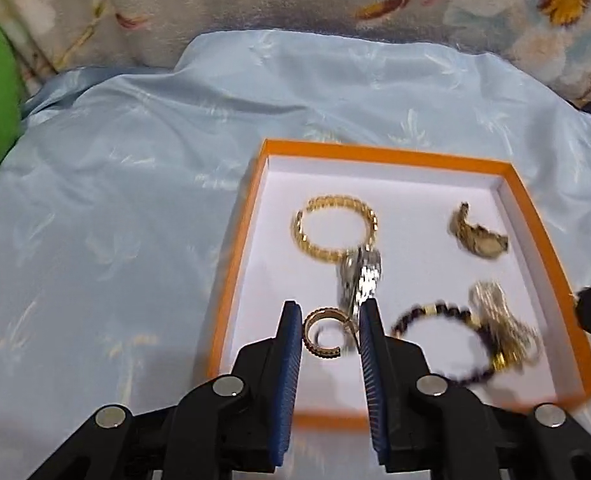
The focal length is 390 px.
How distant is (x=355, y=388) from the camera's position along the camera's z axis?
19.5 cm

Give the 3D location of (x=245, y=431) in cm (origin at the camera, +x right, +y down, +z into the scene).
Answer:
(-1.1, 3.9, 7.3)

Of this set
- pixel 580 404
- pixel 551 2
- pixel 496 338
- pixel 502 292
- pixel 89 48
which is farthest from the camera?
pixel 89 48

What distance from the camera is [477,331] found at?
216 millimetres

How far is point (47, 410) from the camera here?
6.68 inches

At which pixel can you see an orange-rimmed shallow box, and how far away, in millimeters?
(237, 261), 222 millimeters

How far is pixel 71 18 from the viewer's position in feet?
1.073

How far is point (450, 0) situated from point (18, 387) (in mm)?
468

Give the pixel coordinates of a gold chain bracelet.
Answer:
[335, 230]

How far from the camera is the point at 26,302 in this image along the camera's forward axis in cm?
21.7

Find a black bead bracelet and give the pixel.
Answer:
[431, 344]

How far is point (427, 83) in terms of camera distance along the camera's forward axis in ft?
1.096

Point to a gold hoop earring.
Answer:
[326,335]

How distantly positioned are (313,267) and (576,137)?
293mm

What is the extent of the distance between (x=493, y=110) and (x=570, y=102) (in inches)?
7.23

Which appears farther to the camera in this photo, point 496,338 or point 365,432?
point 496,338

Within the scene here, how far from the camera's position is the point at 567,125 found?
30.4cm

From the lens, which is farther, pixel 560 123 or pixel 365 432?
pixel 560 123

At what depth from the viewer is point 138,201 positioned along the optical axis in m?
0.282

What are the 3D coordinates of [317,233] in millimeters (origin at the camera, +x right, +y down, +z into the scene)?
(15, -4, 267)

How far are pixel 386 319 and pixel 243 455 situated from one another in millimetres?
167
